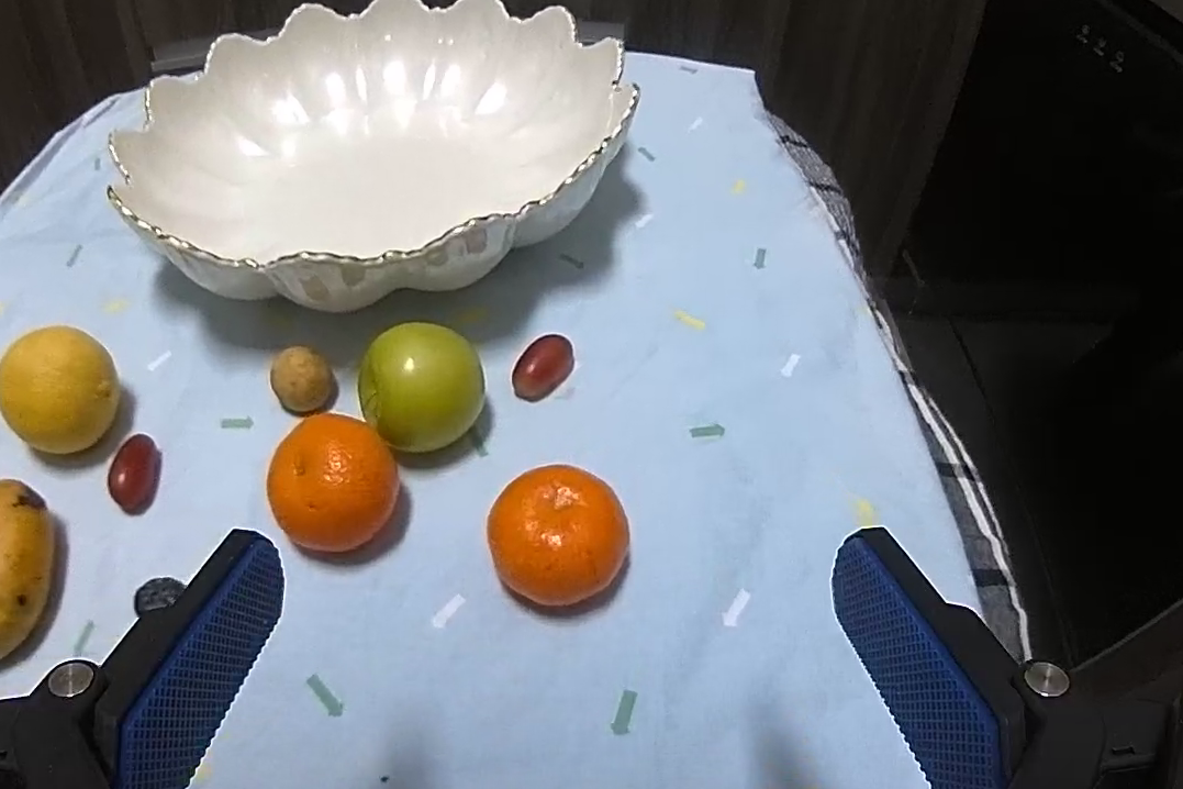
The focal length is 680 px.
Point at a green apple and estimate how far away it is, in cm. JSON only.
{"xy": [422, 380], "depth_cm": 22.9}
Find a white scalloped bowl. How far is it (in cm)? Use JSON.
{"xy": [410, 137], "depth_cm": 40.2}
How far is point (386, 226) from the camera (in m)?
0.339
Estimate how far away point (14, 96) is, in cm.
69.1
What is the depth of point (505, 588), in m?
0.215
